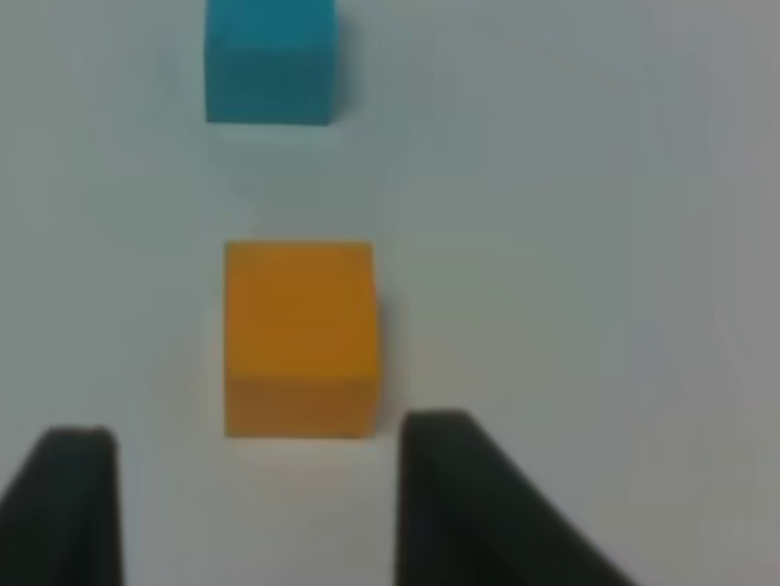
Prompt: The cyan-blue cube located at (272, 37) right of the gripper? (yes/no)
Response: Yes

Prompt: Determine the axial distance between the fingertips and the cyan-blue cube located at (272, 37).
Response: 288 mm

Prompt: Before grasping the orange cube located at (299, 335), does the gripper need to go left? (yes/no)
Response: No

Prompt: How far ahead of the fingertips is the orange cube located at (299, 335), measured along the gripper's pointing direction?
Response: 204 mm

